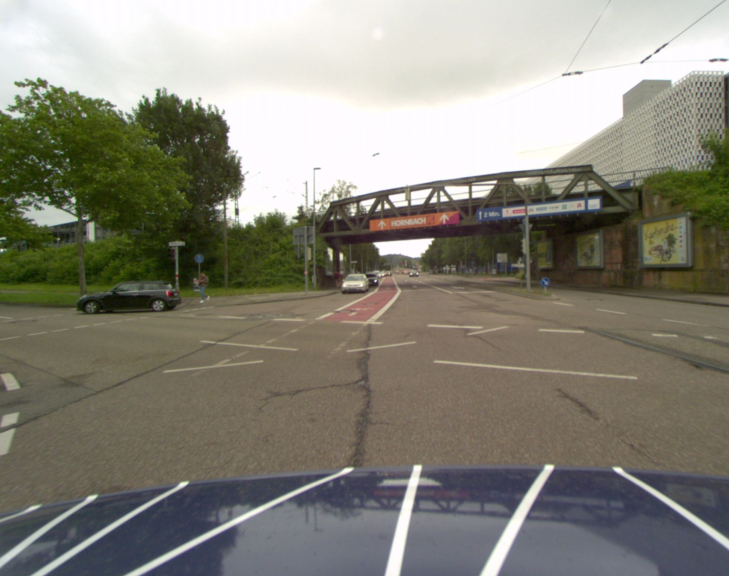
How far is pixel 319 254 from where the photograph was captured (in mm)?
36341

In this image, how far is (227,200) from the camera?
36.4m

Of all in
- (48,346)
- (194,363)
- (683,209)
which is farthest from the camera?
(683,209)

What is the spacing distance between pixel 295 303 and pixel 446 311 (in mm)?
10026

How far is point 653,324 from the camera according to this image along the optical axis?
396 inches

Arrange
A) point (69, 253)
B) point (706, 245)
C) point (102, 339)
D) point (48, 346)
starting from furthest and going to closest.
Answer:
point (69, 253) → point (706, 245) → point (102, 339) → point (48, 346)

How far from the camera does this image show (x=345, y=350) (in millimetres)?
8460

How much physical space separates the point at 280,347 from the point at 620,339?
25.7 ft

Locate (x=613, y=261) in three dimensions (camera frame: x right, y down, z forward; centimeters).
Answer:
(1734, -181, 2475)

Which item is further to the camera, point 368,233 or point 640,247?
point 368,233

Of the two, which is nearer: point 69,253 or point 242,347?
point 242,347

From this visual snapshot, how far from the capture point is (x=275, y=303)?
77.1 feet

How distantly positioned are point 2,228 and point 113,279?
13180 mm

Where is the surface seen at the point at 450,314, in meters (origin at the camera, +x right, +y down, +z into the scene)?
(3.43, 1.03, 14.82)

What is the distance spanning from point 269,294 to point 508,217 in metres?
18.3

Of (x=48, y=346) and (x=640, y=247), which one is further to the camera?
(x=640, y=247)

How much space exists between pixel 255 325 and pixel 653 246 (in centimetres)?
2152

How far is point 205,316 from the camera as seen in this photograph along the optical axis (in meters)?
18.7

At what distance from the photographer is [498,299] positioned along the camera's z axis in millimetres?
21117

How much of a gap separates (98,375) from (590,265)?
1165 inches

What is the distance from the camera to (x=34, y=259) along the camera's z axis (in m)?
69.0

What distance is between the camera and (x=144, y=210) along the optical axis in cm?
2636

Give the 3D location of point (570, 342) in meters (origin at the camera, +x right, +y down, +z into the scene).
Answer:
(4.63, 1.23, 8.20)
